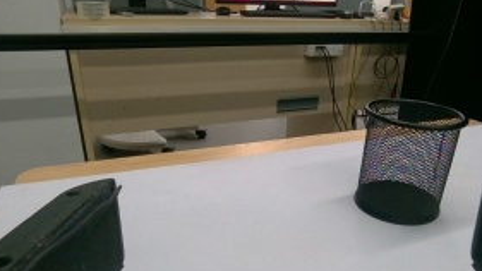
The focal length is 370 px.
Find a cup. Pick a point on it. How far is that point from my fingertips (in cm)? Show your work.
Where the fingertips would meet: at (288, 194), depth ≈ 11.4 cm
Cup: at (414, 126), depth ≈ 30.4 cm
Forward = object depth - fingertip depth = 30.4 - 11.4 = 19.0 cm
Right of the fingertips ≈ 11.9 cm
Down from the fingertips ≈ -4.3 cm
Straight-line distance = √(forward² + right² + down²) = √(19.0² + 11.9² + (-4.3)²) = 22.8 cm
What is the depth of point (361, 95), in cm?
179.6
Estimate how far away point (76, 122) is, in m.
1.34
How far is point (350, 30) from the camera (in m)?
1.61
